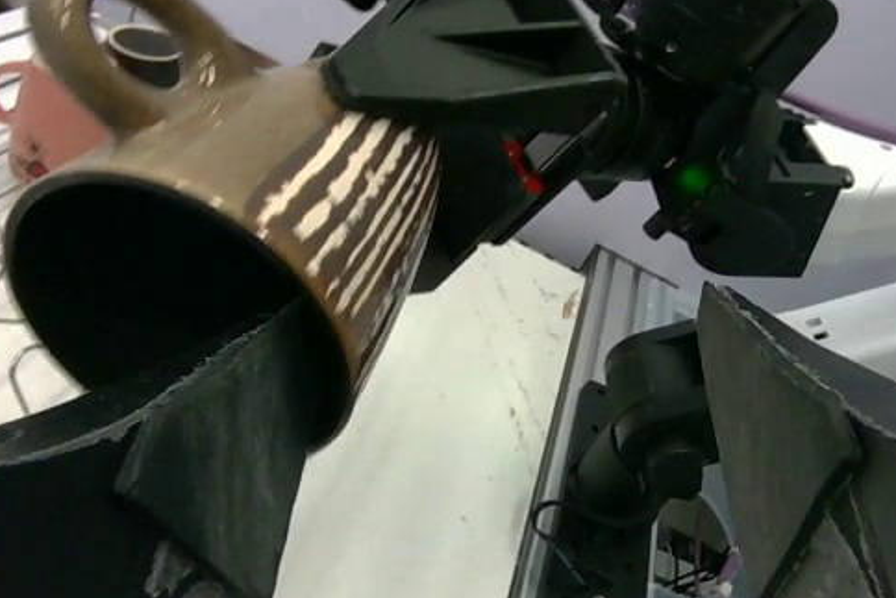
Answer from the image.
Where is the brown mug near (239, 197) left-right relative to the gripper fingers, and how far? Report lengths in metres. Answer: From here, 0.040 m left.
Tell me whether the jaws would still fall short of the pink mug near (54, 130) once pushed 0.2 m along their axis. (Y/N) Answer: Y
Relative to the gripper, is the pink mug near (54, 130) on the left? (Y/N) Answer: Y
depth of the brown mug near (239, 197)
Report lengths in metres. Answer: Approximately 0.111 m.
